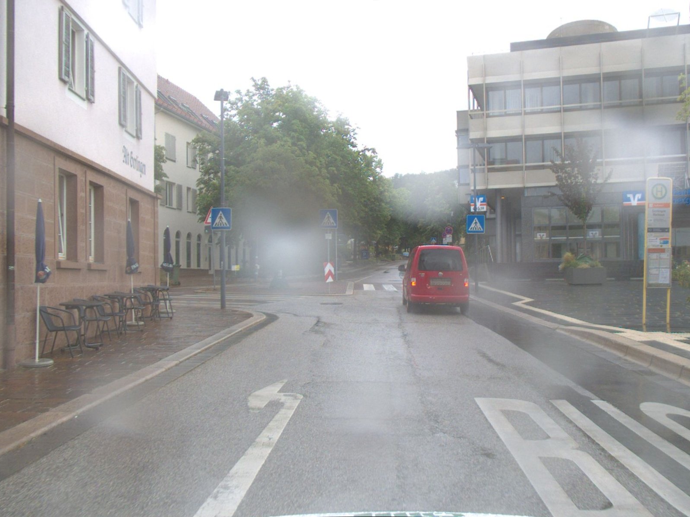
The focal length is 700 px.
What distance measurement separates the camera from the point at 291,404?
722cm

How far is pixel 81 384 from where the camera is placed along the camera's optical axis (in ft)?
26.9

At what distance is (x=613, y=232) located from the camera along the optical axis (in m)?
40.2

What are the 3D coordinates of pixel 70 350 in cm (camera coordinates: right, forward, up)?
(-434, 1123, -138)

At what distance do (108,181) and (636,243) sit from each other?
112 feet

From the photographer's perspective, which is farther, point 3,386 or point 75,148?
point 75,148

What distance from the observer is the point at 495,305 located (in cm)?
2214

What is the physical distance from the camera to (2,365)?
9.53m

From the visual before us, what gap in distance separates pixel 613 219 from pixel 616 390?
34498 millimetres

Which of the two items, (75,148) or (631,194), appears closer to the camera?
(75,148)

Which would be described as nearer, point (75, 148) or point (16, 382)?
point (16, 382)

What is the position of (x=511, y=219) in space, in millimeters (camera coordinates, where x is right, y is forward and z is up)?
(13473, 55961, 2996)

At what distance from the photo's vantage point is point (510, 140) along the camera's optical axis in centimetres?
4698

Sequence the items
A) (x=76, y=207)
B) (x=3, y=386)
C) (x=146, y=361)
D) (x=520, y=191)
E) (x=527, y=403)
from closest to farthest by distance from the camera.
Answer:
(x=527, y=403), (x=3, y=386), (x=146, y=361), (x=76, y=207), (x=520, y=191)

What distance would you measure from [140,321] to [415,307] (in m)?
7.02

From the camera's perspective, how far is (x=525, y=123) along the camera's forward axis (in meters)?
45.7

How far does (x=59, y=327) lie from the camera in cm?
1074

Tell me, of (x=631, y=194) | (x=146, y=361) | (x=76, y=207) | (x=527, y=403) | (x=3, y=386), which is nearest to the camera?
(x=527, y=403)

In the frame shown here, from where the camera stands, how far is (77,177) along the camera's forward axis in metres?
12.5

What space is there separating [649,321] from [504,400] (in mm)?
9065

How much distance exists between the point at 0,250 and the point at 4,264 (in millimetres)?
212

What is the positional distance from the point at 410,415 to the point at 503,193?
148 feet

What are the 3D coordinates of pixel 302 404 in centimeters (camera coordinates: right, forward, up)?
(-44, 724, -144)
